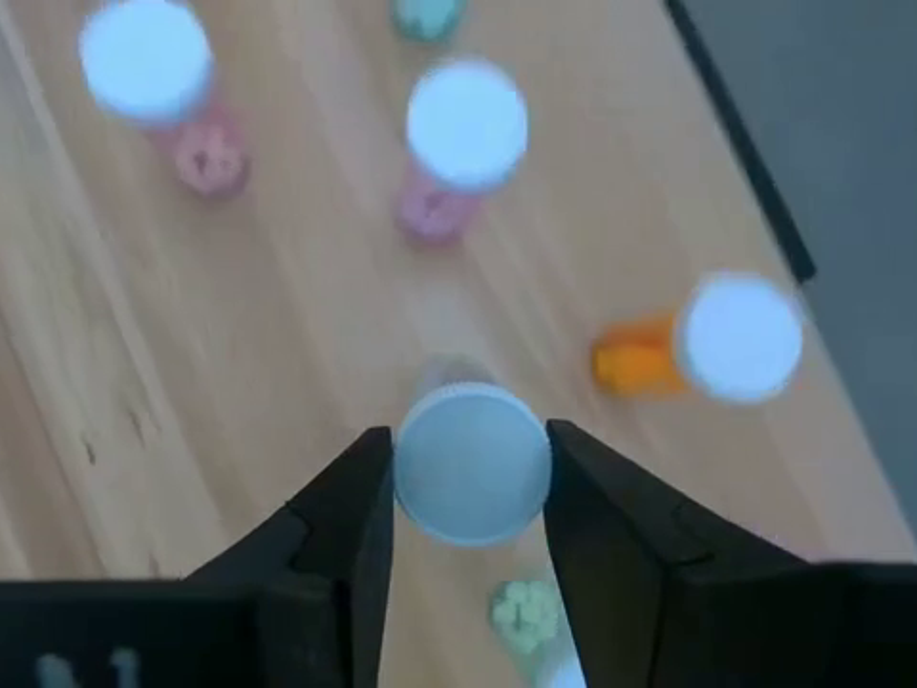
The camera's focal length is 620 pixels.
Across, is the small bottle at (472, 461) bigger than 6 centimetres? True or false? False.
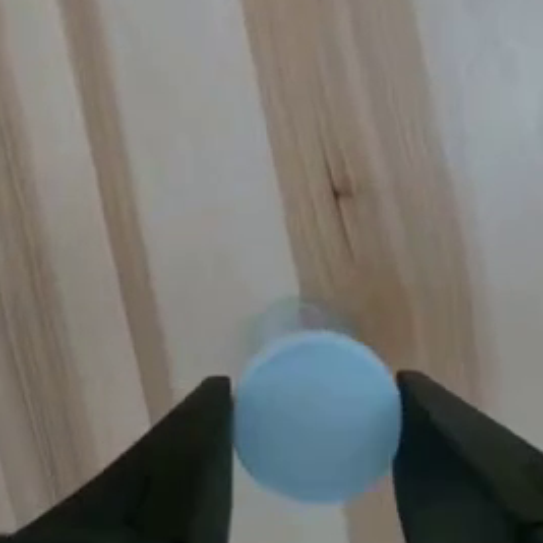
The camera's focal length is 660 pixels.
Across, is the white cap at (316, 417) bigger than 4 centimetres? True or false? False.
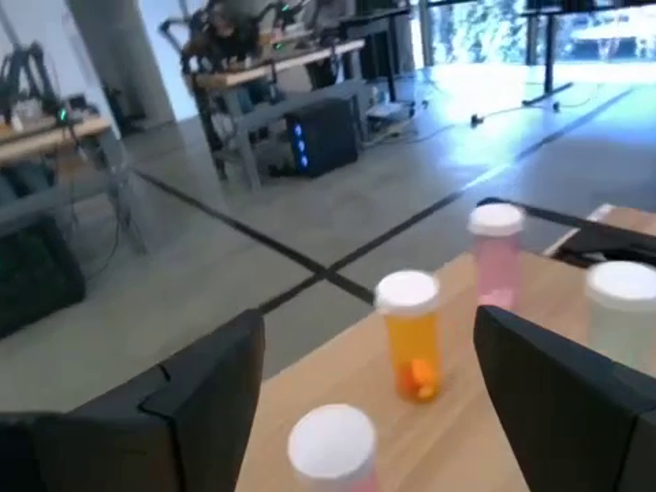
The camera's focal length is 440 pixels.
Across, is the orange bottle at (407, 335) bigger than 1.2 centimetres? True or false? True.
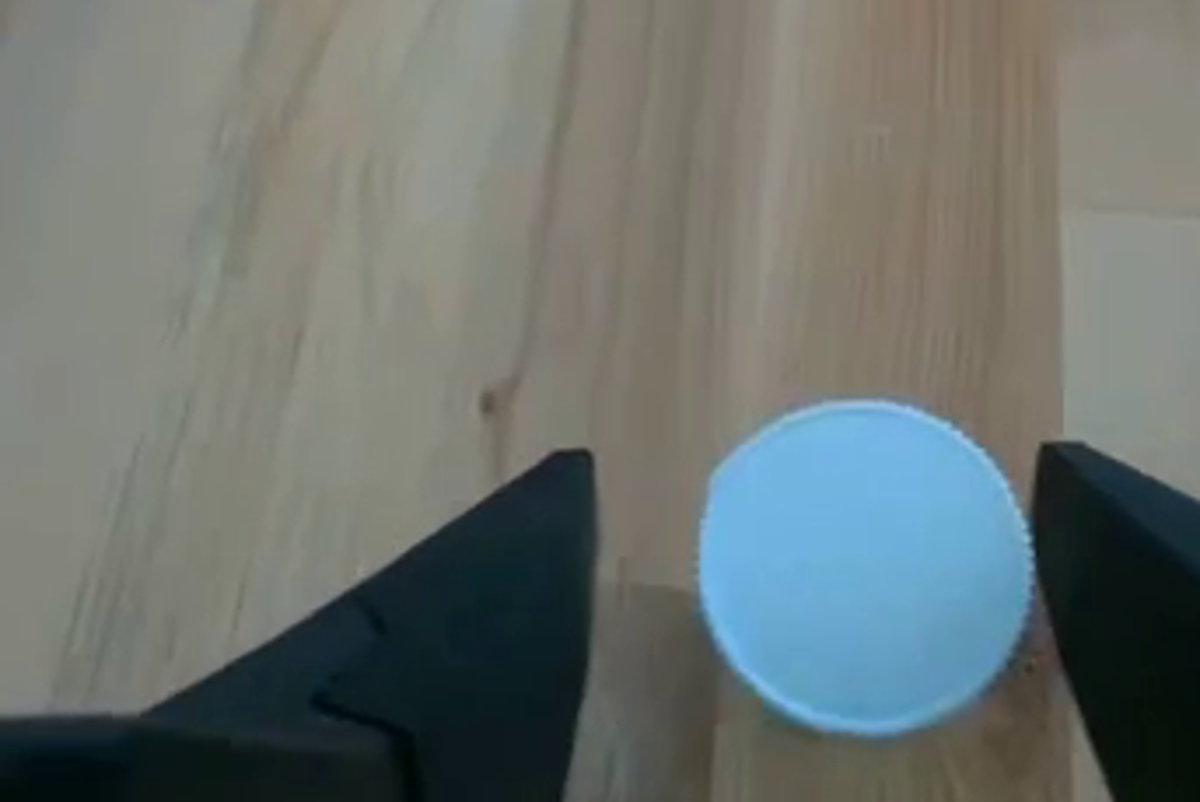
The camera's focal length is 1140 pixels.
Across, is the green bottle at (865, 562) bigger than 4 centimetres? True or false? False.
